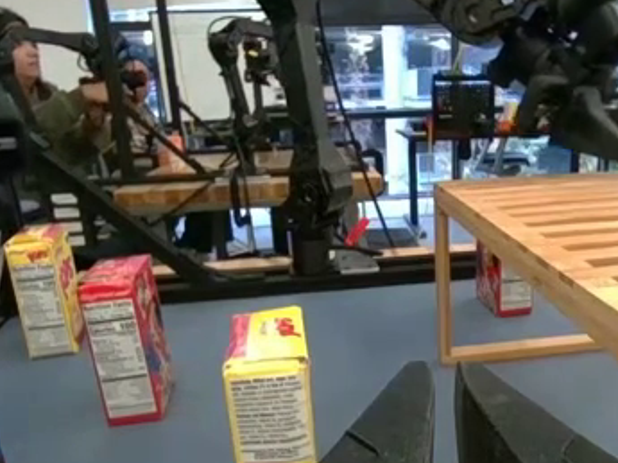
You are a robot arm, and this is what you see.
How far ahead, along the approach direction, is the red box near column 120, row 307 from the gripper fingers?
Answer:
30.9 cm
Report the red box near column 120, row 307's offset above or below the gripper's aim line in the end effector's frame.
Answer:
10.4 cm down
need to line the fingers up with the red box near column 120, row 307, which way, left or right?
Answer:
left
